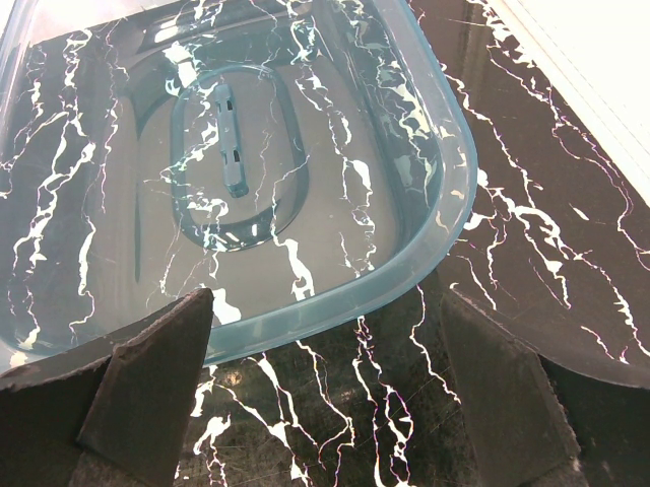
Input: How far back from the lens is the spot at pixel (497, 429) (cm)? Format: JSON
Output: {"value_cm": 9.9}
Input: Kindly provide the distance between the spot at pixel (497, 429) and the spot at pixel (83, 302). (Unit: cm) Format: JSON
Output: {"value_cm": 25.2}
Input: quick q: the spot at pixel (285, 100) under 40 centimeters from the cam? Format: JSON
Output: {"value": true}
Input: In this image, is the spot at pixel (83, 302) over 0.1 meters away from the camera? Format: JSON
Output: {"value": true}
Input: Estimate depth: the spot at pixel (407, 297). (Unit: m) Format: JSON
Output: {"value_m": 0.222}
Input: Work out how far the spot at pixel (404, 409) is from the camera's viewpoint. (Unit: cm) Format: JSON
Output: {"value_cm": 19.6}
